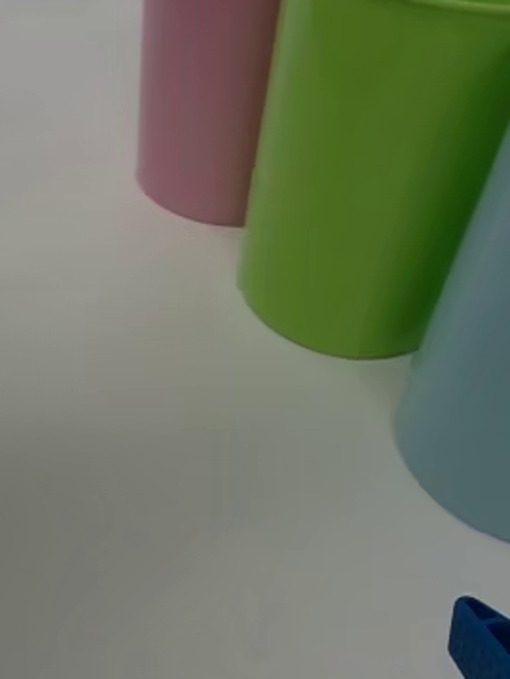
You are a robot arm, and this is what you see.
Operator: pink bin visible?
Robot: yes
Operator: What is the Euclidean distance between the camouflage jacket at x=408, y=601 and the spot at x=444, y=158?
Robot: no camouflage jacket in view
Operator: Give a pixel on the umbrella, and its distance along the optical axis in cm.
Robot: not visible
